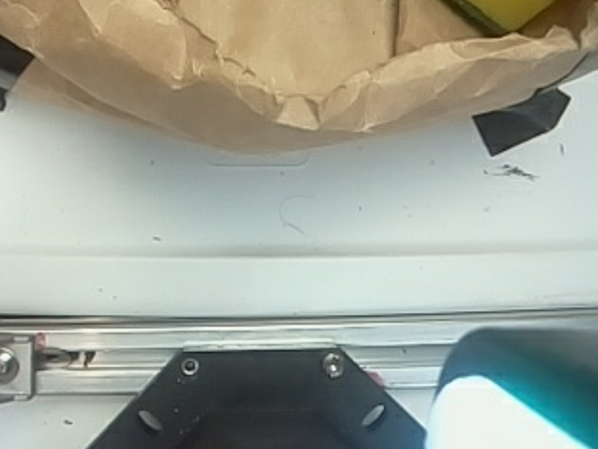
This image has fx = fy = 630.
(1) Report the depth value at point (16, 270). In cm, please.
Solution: 26.2 cm
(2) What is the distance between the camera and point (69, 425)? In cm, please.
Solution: 27.0 cm
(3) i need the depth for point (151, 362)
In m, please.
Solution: 0.274 m
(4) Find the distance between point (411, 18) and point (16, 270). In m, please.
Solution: 0.205 m
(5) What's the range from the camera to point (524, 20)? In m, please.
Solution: 0.273 m
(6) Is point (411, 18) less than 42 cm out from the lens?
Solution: yes
